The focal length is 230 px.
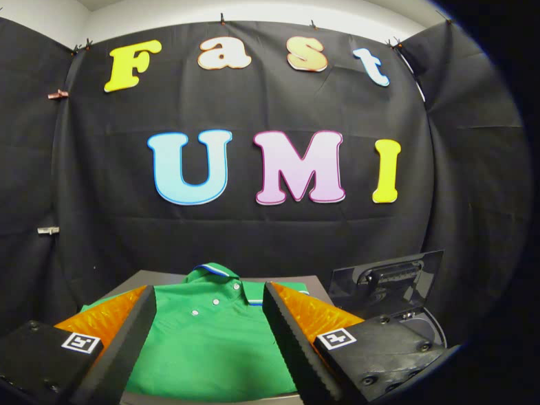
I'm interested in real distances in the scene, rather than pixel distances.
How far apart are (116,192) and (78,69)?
31.97 inches

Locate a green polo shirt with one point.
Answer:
(210, 343)

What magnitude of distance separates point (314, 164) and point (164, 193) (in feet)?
2.00

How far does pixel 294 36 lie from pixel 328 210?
3.165 feet

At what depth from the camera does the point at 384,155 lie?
95.9 cm

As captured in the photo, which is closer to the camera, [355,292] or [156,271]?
[355,292]

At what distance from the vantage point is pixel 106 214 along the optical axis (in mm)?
760

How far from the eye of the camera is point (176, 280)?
40.8 centimetres

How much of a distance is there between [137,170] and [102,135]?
256 mm

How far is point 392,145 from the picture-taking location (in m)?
0.96

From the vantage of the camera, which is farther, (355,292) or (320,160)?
(320,160)

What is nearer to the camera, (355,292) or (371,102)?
(355,292)

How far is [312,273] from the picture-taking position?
95.1 cm

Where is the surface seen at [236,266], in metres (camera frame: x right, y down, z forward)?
(-0.128, 0.302, 0.888)

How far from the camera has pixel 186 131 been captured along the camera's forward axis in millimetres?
792

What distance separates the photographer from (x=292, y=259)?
3.043ft

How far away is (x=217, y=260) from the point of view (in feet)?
2.86

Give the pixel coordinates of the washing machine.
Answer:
(426,329)

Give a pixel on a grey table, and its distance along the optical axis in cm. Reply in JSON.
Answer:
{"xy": [149, 279], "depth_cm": 40.0}

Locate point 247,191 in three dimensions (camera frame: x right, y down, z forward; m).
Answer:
(-0.084, -0.048, 0.865)
